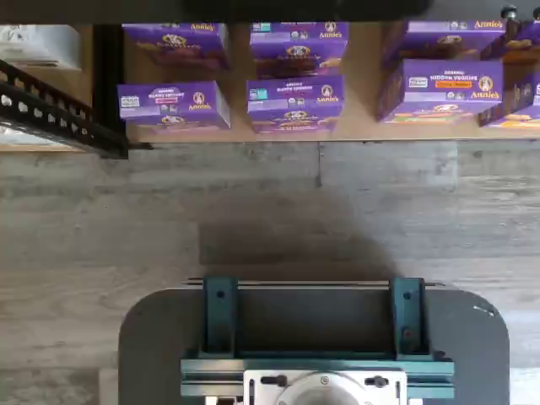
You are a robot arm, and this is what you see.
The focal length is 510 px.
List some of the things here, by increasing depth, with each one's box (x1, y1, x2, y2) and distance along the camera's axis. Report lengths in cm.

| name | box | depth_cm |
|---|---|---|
| purple Annie's box | [379, 59, 503, 123] | 71.4 |
| purple Annie's box | [247, 75, 344, 133] | 72.1 |
| purple Annie's box | [117, 81, 230, 132] | 72.5 |
| purple Annie's box | [250, 22, 348, 78] | 75.6 |
| purple Annie's box | [382, 20, 506, 65] | 76.1 |
| purple Annie's box | [479, 72, 540, 129] | 77.0 |
| white box | [0, 24, 81, 70] | 78.0 |
| purple Annie's box | [122, 23, 228, 70] | 79.2 |
| purple Annie's box | [482, 20, 540, 63] | 81.6 |

